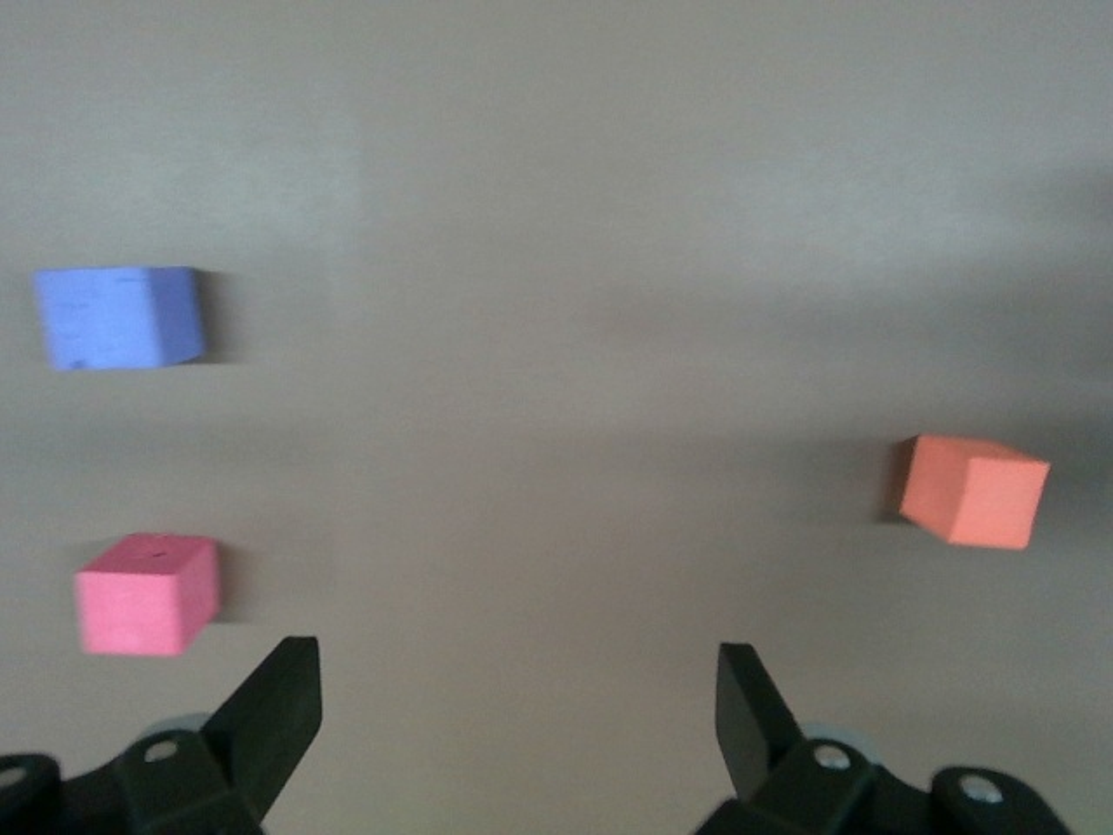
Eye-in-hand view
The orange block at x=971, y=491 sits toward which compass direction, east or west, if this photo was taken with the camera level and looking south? west
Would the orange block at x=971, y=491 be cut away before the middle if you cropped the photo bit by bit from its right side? yes
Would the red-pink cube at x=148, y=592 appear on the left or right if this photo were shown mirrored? right
